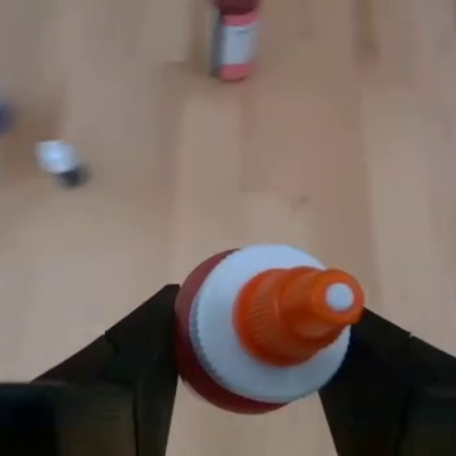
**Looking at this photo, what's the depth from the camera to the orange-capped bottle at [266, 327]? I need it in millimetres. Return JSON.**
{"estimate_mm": 64}

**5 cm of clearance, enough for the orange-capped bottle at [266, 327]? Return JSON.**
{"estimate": true}

